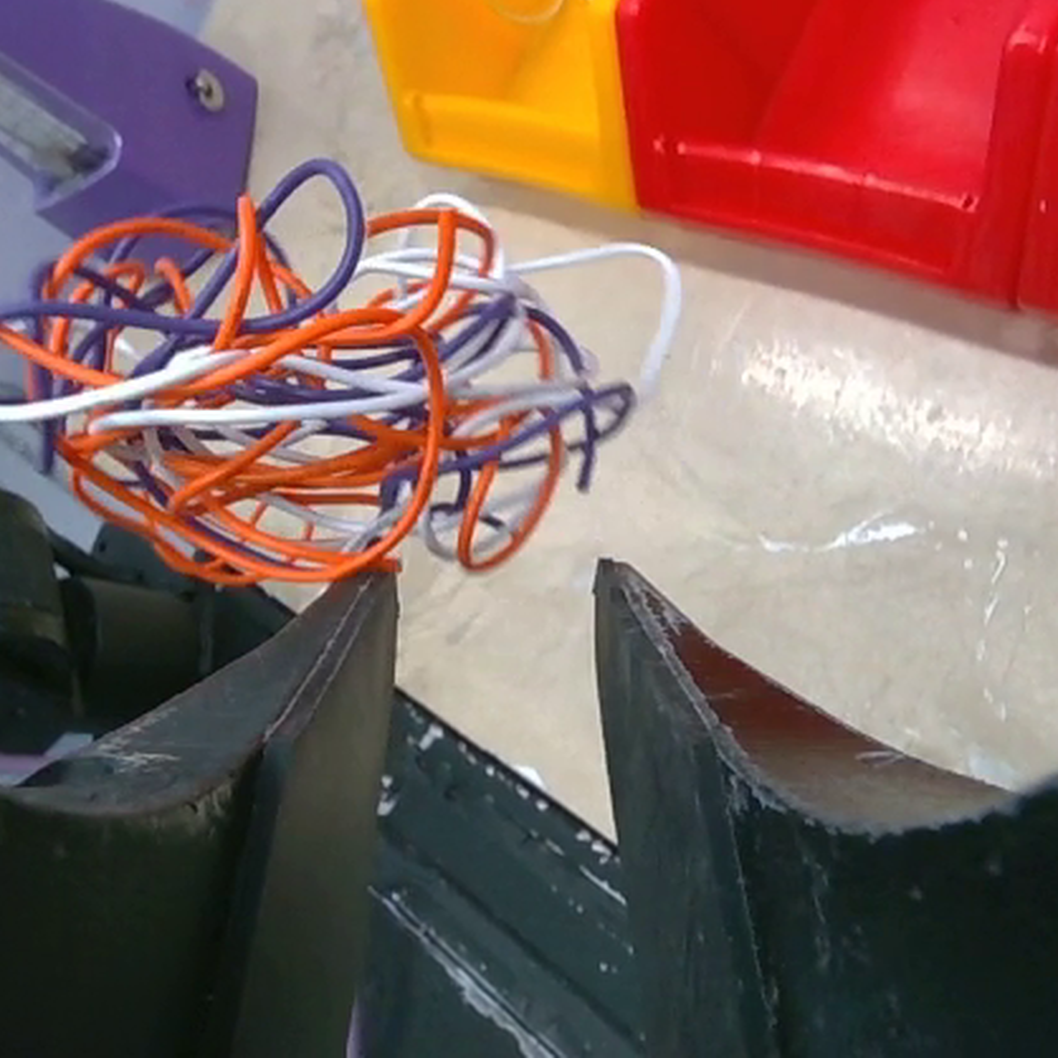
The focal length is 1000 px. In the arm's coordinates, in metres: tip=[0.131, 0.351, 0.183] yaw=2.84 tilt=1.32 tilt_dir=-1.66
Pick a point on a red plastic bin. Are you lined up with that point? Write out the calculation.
Red plastic bin: at (841, 8)
Going straight down, the gripper lands at: (874, 703)
Error right in the image ≈ 0.023 m (measured in the arm's xy plane; from this camera angle, the point appears left of the landing spot)
Error up in the image ≈ 0.221 m
Image right, in the arm's axes = (cos(yaw), sin(yaw)) = (cos(2.84), sin(2.84)) = (-0.955, 0.297)
Image up, in the arm's axes = (-sin(yaw), cos(yaw)) = (-0.297, -0.955)
Move = error right × image right + error up × image up = 0.023 × (-0.955, 0.297) + 0.221 × (-0.297, -0.955) = (-0.088, -0.204) m
New position = tip + move = (0.131, 0.351) + (-0.088, -0.204) = (0.043, 0.147) m
Distance to move = √((-0.088)² + (-0.204)²) = 0.222 m
Lined up (within 0.02 m)? 0.222 ≥ 0.02, so no
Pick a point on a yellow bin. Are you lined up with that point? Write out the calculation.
Yellow bin: at (497, 51)
Going straight down, the gripper lands at: (874, 703)
Error right in the image ≈ -0.104 m
Error up in the image ≈ 0.259 m
Image right, in the arm's axes = (cos(yaw), sin(yaw)) = (cos(2.84), sin(2.84)) = (-0.955, 0.297)
Image up, in the arm's axes = (-sin(yaw), cos(yaw)) = (-0.297, -0.955)
Move = error right × image right + error up × image up = -0.104 × (-0.955, 0.297) + 0.259 × (-0.297, -0.955) = (0.022, -0.278) m
New position = tip + move = (0.131, 0.351) + (0.022, -0.278) = (0.153, 0.073) m
Distance to move = √(0.022² + (-0.278)²) = 0.279 m
Lined up (within 0.02 m)? 0.279 ≥ 0.02, so no
